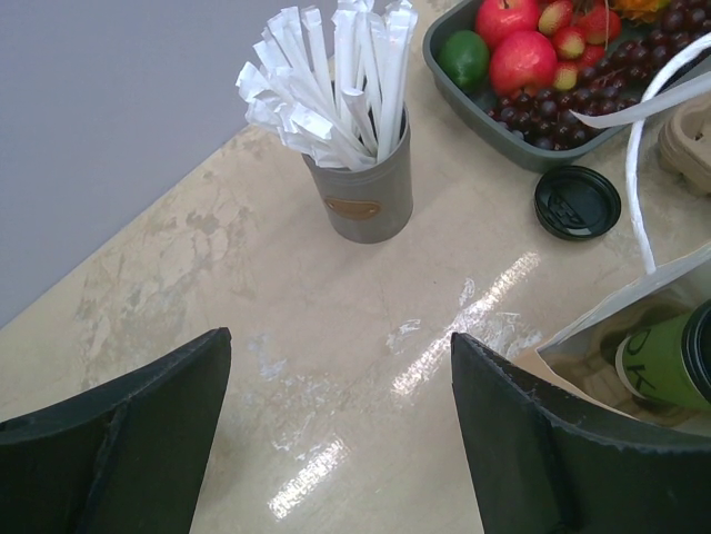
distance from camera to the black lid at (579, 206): 48.9cm
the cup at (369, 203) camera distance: 42.3cm
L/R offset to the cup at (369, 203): Right by 1.6cm
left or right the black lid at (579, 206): Right
